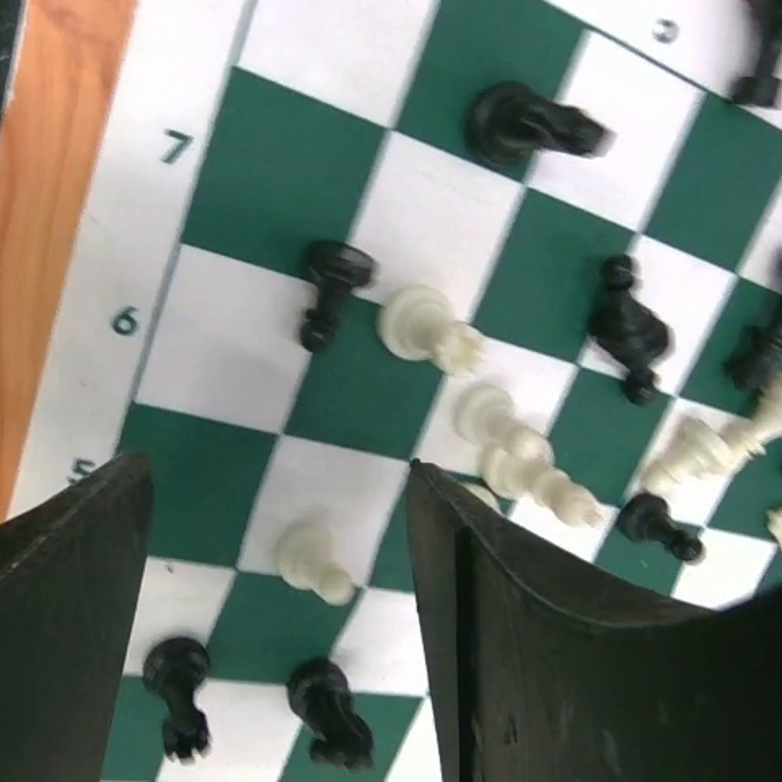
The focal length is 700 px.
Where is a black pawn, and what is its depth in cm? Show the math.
Location: (629, 333)
Endpoints: (599, 346), (655, 316)
Size in pixels = √((655 - 599)² + (346 - 316)²) = 64 px
True size ≈ 1.5 cm
Depth = focal length × true size / size in pixels = 700 × 1.5 / 64 = 16.4 cm
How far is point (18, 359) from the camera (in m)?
0.15
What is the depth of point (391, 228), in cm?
15.9
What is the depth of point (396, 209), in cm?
15.8
